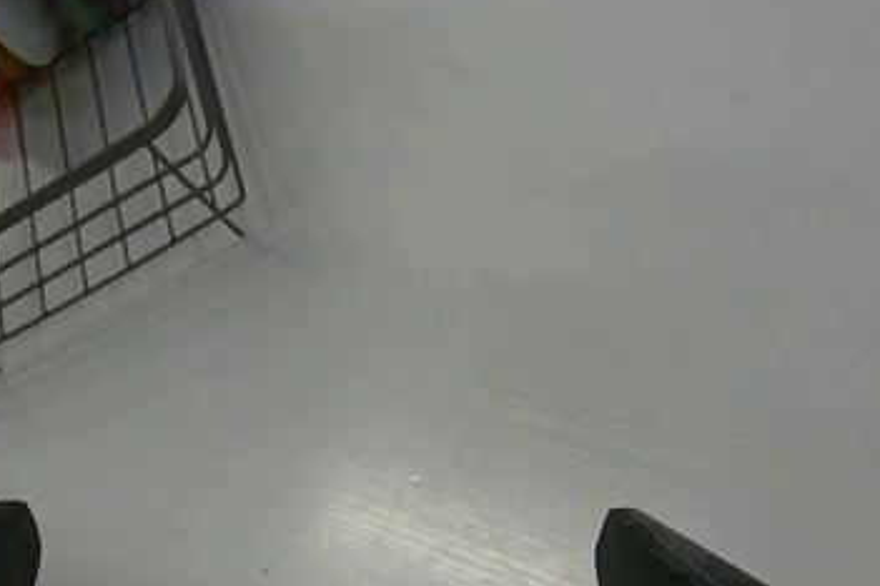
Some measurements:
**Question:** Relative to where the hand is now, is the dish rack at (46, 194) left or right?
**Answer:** left

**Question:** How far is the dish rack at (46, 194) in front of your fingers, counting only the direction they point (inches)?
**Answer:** 11.1

